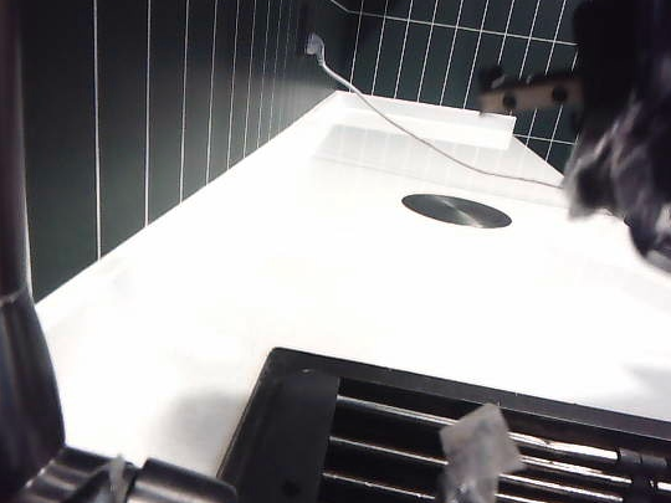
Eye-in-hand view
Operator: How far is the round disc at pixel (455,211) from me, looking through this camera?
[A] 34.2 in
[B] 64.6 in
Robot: [A]
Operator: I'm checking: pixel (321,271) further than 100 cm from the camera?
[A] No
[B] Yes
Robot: [A]
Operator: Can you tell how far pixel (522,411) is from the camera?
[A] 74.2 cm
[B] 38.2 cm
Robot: [B]
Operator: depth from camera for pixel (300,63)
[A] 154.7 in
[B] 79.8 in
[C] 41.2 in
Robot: [C]
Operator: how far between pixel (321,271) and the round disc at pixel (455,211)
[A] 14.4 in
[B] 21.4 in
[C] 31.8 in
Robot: [A]
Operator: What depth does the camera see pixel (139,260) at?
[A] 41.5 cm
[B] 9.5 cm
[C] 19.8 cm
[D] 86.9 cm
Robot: [A]
